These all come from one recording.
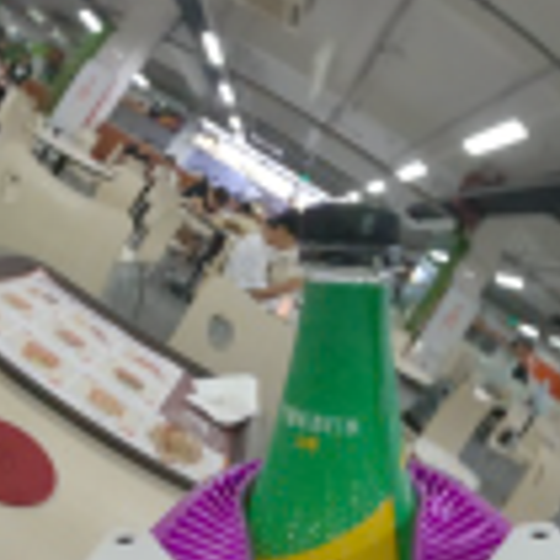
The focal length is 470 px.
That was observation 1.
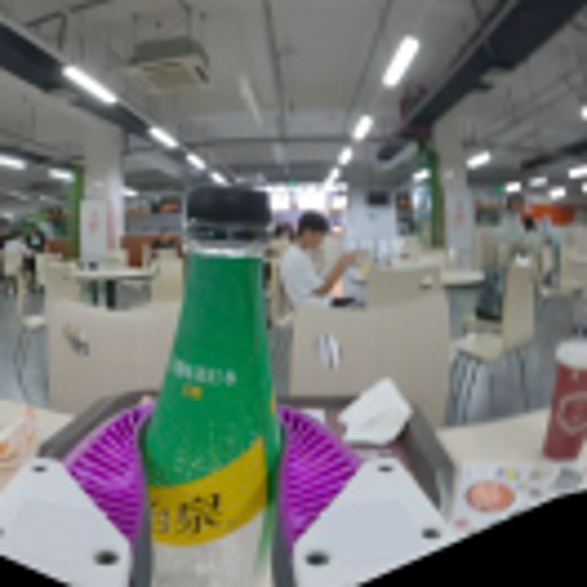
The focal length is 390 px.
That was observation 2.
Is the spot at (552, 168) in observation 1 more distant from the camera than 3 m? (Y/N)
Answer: Y.
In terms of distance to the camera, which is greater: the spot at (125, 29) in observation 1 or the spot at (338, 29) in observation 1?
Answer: spot at (125, 29) in observation 1
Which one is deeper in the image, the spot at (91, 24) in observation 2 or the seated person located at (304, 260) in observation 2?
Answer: spot at (91, 24) in observation 2
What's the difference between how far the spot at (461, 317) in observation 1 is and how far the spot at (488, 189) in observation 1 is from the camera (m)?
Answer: 1.15
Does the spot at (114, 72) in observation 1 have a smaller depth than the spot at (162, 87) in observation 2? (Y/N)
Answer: N.
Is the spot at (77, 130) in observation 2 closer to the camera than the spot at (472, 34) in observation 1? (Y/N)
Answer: N.
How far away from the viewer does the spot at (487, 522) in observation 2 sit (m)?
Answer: 0.27
